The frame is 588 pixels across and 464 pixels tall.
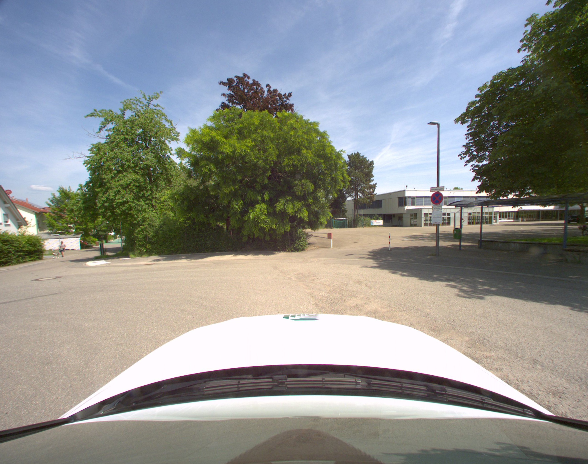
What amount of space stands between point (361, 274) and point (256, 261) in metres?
5.91

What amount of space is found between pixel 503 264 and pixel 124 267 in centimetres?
1637

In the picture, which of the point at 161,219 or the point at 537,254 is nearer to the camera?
the point at 537,254

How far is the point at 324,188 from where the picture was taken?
16.3 metres

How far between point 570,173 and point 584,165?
297 millimetres

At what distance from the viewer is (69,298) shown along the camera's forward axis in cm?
578

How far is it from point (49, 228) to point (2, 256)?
39.4 metres

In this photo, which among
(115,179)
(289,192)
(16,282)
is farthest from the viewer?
(115,179)

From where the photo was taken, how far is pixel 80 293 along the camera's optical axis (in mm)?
6262

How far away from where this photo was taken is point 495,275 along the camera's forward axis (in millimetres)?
6547

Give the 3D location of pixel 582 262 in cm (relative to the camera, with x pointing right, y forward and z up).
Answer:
(928, 718, -102)

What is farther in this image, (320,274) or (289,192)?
(289,192)

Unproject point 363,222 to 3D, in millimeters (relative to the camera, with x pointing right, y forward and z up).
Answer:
(14792, 49783, 1798)

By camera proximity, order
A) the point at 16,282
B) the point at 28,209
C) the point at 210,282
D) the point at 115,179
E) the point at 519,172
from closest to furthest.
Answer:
1. the point at 210,282
2. the point at 519,172
3. the point at 16,282
4. the point at 115,179
5. the point at 28,209

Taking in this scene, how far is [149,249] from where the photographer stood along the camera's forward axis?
15060mm

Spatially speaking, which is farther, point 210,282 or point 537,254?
point 537,254

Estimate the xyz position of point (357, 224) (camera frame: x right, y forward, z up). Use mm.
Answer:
(13457, 49889, 1443)

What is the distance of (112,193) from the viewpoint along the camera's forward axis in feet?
46.4

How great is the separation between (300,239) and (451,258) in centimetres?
826

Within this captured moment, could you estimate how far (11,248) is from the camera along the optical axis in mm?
15712

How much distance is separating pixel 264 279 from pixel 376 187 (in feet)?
148

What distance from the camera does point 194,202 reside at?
579 inches

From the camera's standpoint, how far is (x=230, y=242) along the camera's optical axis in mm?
15193
